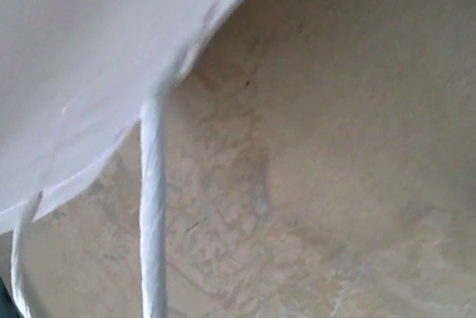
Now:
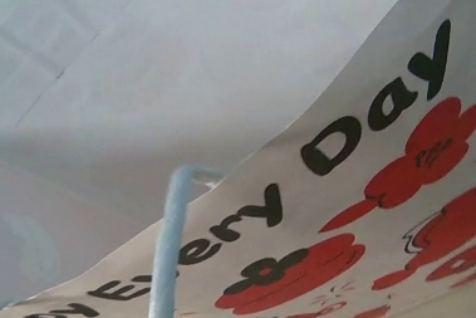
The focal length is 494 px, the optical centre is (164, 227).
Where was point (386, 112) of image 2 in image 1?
moved
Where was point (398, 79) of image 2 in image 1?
moved
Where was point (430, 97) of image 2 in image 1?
out of view
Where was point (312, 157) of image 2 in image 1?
moved
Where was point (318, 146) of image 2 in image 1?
moved
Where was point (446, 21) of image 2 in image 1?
out of view
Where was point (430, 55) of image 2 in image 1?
out of view
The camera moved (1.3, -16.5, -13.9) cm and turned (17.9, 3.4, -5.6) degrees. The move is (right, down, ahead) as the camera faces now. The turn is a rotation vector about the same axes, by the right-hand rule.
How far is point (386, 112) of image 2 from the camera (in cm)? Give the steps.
Same point in image 1: it moved, so can't triangulate
Depth ≈ 11.5 cm
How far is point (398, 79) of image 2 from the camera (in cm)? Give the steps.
Same point in image 1: it moved, so can't triangulate
Depth ≈ 10.9 cm
